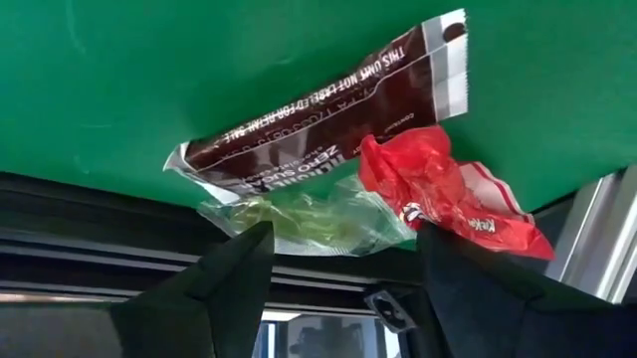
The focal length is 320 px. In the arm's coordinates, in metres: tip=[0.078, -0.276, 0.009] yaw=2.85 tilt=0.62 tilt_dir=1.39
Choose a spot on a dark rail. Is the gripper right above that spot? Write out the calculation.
Dark rail: pixel (120, 213)
Going straight down, the gripper lands at: (347, 221)
Gap right in the picture ~ -0.076 m
Gap up in the picture ~ 0.007 m
Picture right, in the arm's axes = (cos(yaw), sin(yaw)) = (cos(2.85), sin(2.85)) = (-0.958, 0.287)
Picture up, in the arm's axes = (-sin(yaw), cos(yaw)) = (-0.287, -0.958)
Move = gap right * picture right + gap up * picture up = -0.076 * (-0.958, 0.287) + 0.007 * (-0.287, -0.958) = (0.071, -0.029) m
New position = tip + move = (0.078, -0.276) + (0.071, -0.029) = (0.149, -0.305) m
Length of the move = sqrt(0.071**2 + (-0.029)**2) = 0.077 m
Lined up (within 0.02 m)? 0.077 >= 0.02, so no
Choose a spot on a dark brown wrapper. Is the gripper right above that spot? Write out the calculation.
Dark brown wrapper: pixel (328, 110)
Going straight down, the gripper lands at: (347, 221)
Gap right in the picture ~ -0.008 m
Gap up in the picture ~ 0.051 m
Picture right, in the arm's axes = (cos(yaw), sin(yaw)) = (cos(2.85), sin(2.85)) = (-0.958, 0.287)
Picture up, in the arm's axes = (-sin(yaw), cos(yaw)) = (-0.287, -0.958)
Move = gap right * picture right + gap up * picture up = -0.008 * (-0.958, 0.287) + 0.051 * (-0.287, -0.958) = (-0.007, -0.051) m
New position = tip + move = (0.078, -0.276) + (-0.007, -0.051) = (0.071, -0.327) m
Length of the move = sqrt((-0.007)**2 + (-0.051)**2) = 0.051 m
Lined up (within 0.02 m)? 0.051 >= 0.02, so no
